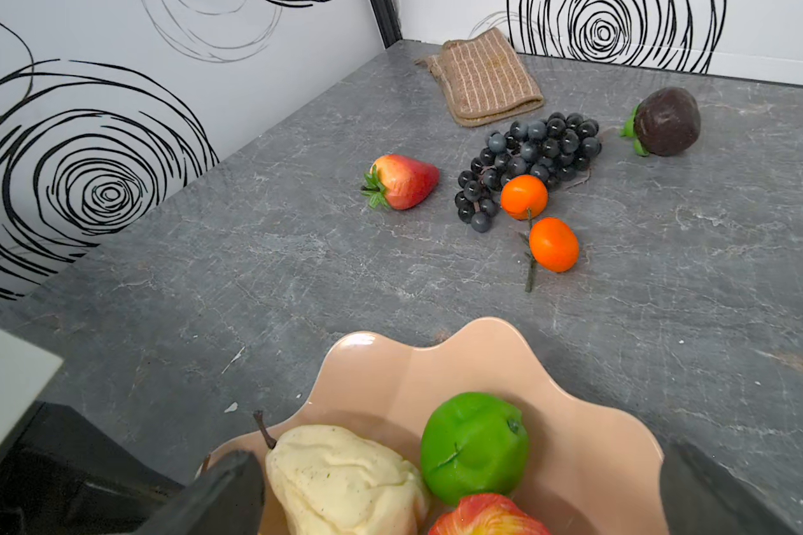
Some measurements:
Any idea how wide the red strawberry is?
6.9 centimetres
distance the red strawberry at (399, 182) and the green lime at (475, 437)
26.5 centimetres
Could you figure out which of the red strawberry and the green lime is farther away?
the red strawberry
